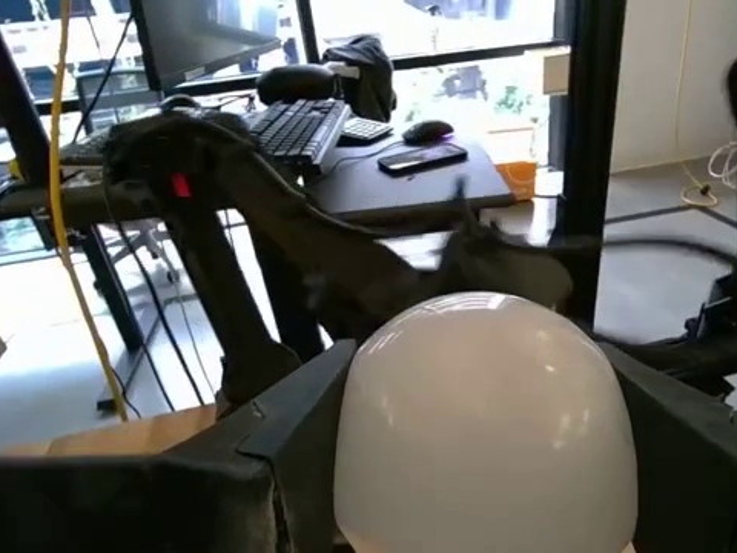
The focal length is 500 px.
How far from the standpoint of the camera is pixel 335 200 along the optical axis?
566 millimetres

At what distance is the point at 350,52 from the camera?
1.242m

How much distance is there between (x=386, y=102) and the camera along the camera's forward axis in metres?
1.254

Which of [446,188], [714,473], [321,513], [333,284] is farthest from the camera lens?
[446,188]

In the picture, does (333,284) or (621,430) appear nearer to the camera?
(621,430)

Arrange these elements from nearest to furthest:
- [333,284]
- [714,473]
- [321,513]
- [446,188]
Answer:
1. [714,473]
2. [321,513]
3. [333,284]
4. [446,188]

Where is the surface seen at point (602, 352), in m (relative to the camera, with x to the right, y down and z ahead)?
(0.045, 0.015, 0.091)

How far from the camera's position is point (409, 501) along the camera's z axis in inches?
3.12

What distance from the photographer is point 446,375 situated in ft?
0.271

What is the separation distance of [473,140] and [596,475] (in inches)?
26.68

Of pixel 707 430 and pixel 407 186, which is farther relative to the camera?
pixel 407 186

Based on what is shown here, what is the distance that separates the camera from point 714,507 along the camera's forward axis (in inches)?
2.33

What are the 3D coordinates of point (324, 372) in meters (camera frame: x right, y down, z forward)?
(-0.008, 0.017, 0.090)

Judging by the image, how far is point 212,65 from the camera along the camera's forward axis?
64.5cm

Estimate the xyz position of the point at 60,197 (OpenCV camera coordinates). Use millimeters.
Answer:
(-313, -81, 537)

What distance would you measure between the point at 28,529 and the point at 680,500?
3.02 inches

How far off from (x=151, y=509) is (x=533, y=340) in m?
0.065

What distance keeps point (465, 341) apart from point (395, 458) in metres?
0.023

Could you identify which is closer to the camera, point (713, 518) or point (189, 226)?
point (713, 518)

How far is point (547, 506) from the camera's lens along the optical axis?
0.243 feet

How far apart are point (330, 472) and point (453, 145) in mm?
640

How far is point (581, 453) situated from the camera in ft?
0.247

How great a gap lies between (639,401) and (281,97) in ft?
2.354
